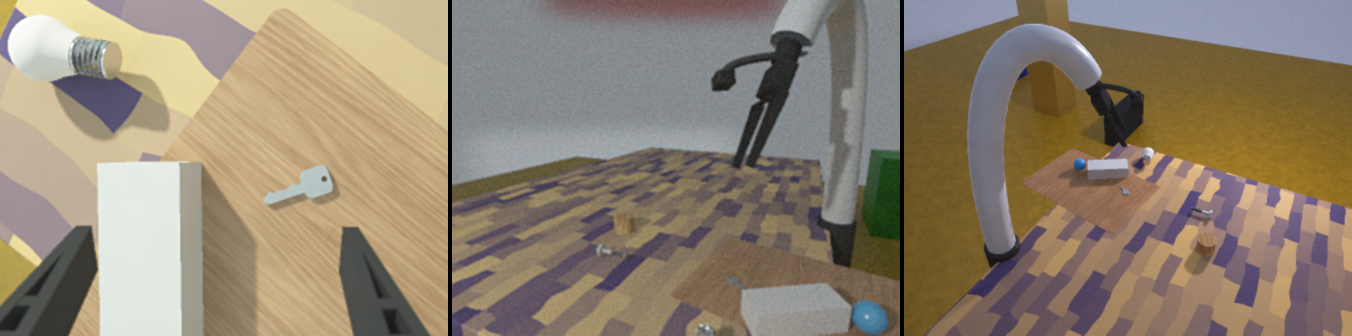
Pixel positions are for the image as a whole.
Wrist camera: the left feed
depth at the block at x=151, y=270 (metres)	0.322
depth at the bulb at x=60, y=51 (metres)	0.341
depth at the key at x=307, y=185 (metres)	0.327
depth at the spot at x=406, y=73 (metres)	0.311
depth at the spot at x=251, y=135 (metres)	0.341
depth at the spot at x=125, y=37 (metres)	0.368
